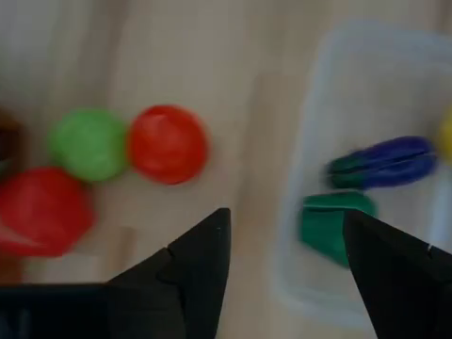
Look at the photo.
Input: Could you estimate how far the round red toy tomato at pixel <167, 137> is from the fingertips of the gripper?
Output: 116 mm
